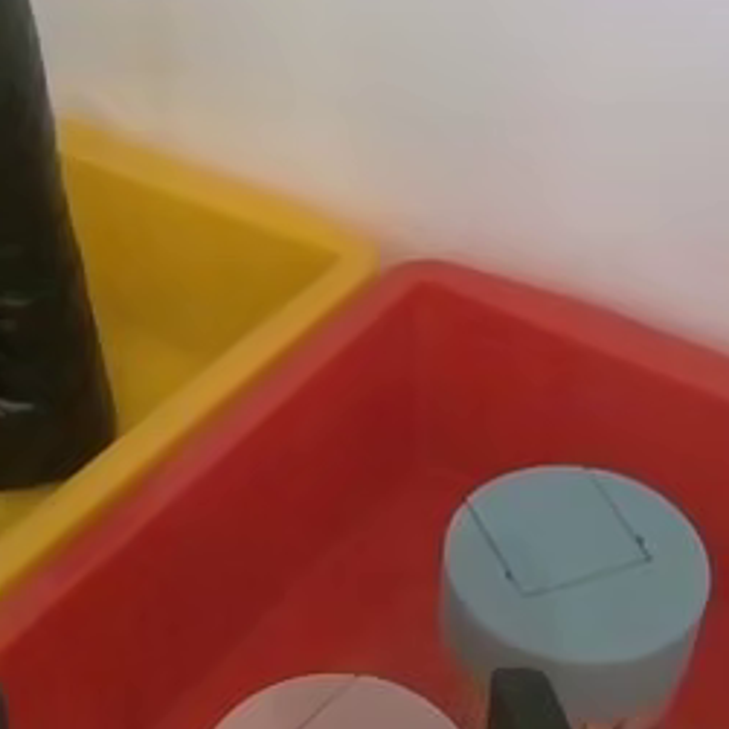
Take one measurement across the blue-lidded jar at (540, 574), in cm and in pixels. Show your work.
True span ≈ 4.9 cm
Edges: (448, 532), (693, 645)
Span in the image = √((693 - 448)² + (645 - 532)²) = 270 px
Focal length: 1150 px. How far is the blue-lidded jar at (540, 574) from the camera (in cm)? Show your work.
Distance = focal length · true span / span in the image = 1150 · 4.9 / 270 = 20.9 cm
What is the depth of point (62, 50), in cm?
39.0
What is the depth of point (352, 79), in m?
0.320
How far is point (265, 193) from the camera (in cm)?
36.3
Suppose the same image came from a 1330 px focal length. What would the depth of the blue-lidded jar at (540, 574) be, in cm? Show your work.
Distance = focal length · true span / span in the image = 1330 · 4.9 / 270 = 24.1 cm
